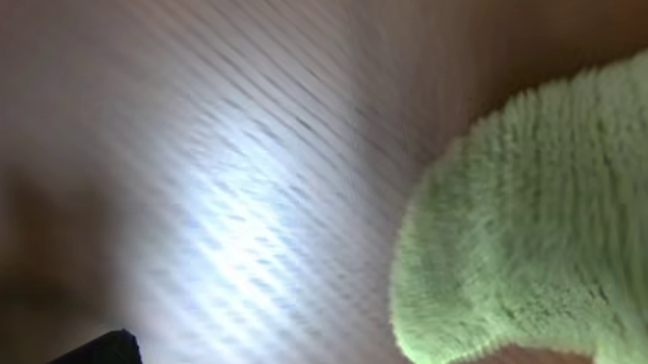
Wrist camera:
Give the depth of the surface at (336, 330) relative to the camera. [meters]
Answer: approx. 0.173 meters
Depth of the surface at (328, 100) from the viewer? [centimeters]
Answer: approx. 15.7 centimeters
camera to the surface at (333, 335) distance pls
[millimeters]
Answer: approx. 174 millimeters
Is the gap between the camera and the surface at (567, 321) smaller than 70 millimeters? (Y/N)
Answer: N
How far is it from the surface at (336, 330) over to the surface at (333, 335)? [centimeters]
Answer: approx. 0.2 centimeters
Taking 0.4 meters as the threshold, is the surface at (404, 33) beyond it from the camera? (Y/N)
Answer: N
